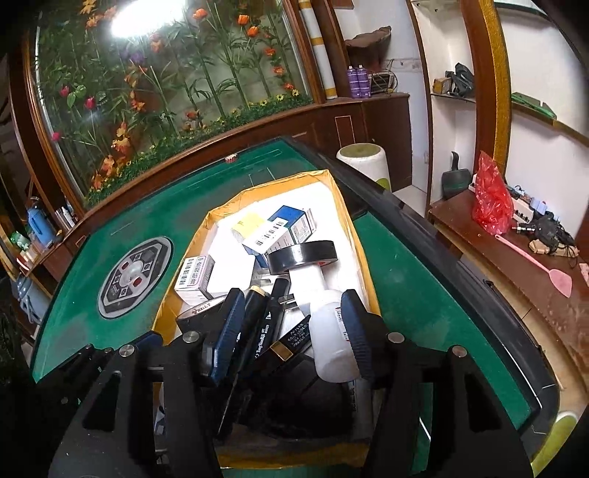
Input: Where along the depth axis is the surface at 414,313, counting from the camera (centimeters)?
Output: 16.7 centimeters.
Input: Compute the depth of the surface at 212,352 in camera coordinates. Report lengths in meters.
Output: 0.071 meters.
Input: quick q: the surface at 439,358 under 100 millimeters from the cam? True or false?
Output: True.
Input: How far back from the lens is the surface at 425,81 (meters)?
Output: 0.747 meters.
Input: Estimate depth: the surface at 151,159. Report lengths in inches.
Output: 45.2 inches.
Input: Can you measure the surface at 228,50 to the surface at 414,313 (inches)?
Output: 59.2 inches.
